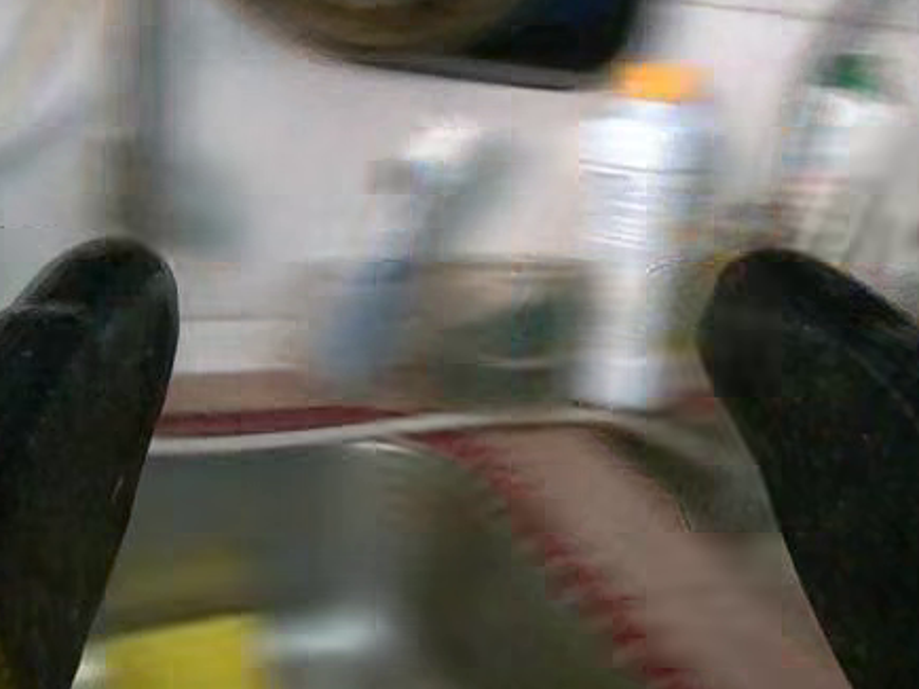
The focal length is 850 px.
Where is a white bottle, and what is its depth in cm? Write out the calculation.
Position in the image: (645, 155)
Opposite edges: (644, 409), (649, 64)
Span in pixels = √((649 − 644)² + (409 − 64)²) = 345 px
Real span ≈ 22.7 cm
Distance from the camera = focal length × real span / span in pixels = 850 × 22.7 / 345 = 55.9 cm
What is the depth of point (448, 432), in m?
0.512
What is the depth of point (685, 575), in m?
0.382
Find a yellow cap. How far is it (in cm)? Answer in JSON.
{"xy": [651, 81], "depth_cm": 55.0}
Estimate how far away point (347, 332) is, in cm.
52.7
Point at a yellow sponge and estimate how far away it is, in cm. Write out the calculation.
Position in the image: (191, 677)
Opposite edges: (106, 688), (263, 673)
Span in pixels = √((263 − 106)² + (688 − 673)²) = 158 px
Real span ≈ 8.5 cm
Distance from the camera = focal length × real span / span in pixels = 850 × 8.5 / 158 = 45.7 cm
